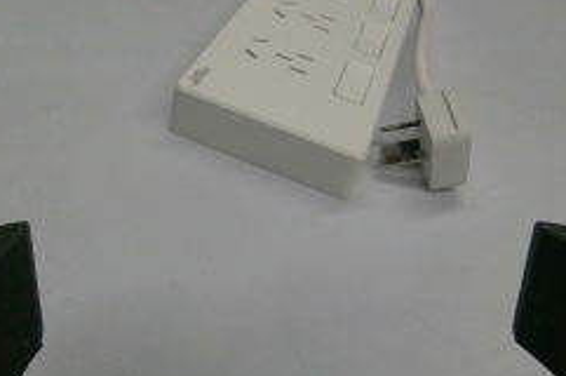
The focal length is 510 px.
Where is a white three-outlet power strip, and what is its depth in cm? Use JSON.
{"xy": [283, 88], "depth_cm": 22.8}
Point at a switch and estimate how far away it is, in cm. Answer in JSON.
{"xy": [355, 76], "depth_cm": 24.3}
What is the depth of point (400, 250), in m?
0.21
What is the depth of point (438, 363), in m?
0.18
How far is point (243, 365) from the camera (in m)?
0.17
